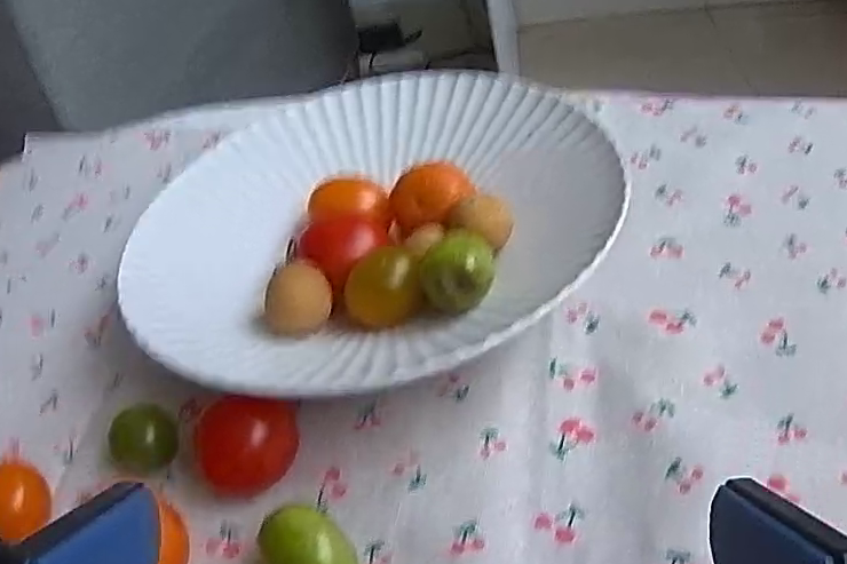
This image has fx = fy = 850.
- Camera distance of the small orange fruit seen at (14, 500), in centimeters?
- Looks like 27.8 cm.
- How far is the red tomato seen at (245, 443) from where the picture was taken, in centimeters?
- Around 27.7 cm.
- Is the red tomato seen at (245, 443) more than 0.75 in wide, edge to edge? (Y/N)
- Y.
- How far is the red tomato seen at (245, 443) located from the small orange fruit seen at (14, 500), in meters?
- Best guess: 0.094 m.
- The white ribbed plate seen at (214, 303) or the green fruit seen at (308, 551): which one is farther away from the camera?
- The white ribbed plate lies farther out.
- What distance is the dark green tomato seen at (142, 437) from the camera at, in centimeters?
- Close to 29.6 cm.
